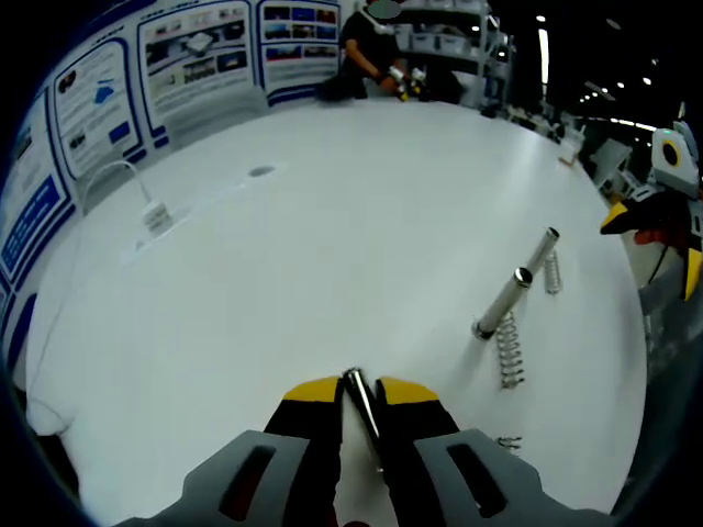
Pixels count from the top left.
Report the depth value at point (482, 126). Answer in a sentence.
The distance between the lens and point (482, 126) is 26.8 in.

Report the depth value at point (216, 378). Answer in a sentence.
The distance between the lens and point (216, 378) is 4.6 in.

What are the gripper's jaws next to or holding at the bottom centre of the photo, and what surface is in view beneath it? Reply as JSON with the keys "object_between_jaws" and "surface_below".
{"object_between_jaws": "shiny metal rod", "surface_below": "white table"}

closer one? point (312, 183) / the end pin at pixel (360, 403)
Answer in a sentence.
Of point (312, 183) and the end pin at pixel (360, 403), the camera is closer to the end pin at pixel (360, 403).

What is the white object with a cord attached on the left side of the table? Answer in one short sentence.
It looks like a white plug or adapter with a white cable.

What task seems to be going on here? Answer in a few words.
Picking up or handling small metal parts

